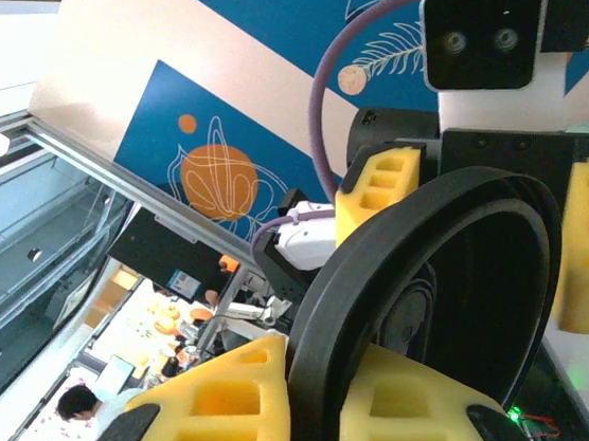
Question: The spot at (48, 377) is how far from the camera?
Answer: 491.9cm

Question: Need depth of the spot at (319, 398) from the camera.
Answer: 6.3cm

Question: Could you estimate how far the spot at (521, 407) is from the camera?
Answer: 54.4cm

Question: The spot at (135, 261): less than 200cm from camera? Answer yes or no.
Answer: Yes

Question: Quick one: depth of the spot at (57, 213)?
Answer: 594.0cm

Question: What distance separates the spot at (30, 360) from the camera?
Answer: 518.2cm

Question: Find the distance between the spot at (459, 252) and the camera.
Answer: 11.0cm

